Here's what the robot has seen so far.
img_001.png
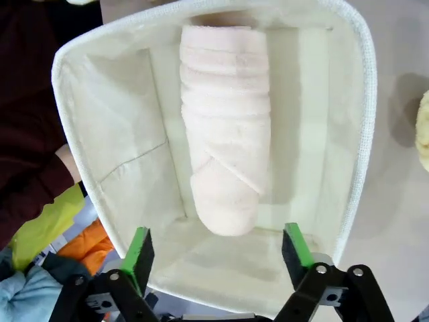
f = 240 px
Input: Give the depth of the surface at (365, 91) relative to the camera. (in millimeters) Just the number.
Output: 93
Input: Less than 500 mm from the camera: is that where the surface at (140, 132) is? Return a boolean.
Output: True
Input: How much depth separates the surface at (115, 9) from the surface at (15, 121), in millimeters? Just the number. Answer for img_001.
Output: 69
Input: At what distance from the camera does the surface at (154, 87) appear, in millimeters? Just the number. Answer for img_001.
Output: 275
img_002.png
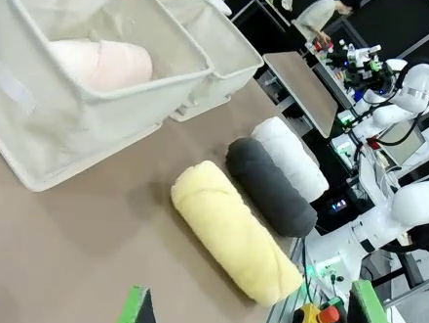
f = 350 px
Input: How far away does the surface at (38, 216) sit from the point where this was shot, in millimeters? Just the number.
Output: 321
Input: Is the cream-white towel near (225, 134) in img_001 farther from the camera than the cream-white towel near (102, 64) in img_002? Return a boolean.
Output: False
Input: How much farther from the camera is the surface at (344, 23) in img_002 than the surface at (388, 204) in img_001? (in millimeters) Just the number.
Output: 3744
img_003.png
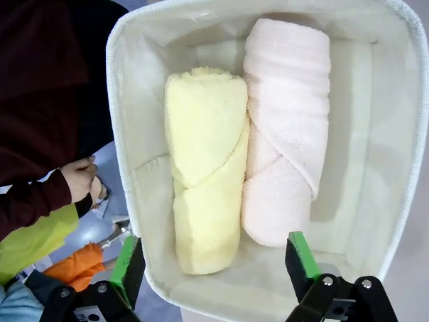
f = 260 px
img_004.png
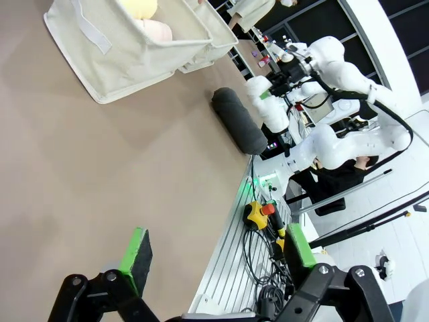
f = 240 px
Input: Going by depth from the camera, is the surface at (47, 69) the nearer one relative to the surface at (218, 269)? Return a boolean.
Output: True
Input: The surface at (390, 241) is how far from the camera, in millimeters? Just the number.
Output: 2023
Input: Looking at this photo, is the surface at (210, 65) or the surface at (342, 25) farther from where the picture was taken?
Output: surface at (342, 25)
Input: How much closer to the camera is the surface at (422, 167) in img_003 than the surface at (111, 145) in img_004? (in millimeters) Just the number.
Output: 107
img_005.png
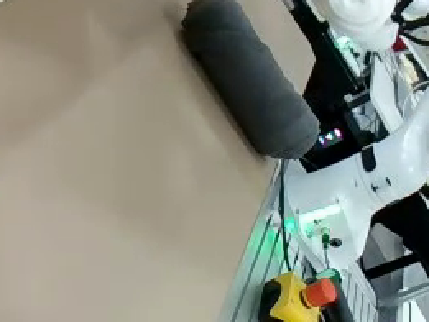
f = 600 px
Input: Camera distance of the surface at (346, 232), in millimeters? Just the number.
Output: 1060
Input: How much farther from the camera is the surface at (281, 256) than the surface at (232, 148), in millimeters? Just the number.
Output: 322
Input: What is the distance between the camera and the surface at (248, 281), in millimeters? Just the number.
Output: 859
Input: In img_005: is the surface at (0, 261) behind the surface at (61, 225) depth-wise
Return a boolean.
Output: False
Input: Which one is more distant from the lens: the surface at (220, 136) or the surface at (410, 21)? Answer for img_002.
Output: surface at (410, 21)
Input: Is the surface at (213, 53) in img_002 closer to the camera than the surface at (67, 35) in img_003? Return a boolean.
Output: False
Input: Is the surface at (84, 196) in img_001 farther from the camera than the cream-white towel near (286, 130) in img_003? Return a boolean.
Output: True
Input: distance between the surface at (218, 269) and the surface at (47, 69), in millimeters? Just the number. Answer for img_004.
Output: 602
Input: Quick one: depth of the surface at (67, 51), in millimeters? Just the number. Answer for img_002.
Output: 374
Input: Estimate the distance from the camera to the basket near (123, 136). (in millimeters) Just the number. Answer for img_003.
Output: 194
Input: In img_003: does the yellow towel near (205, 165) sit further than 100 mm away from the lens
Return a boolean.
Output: True
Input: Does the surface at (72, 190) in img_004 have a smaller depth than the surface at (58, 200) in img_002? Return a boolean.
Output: True
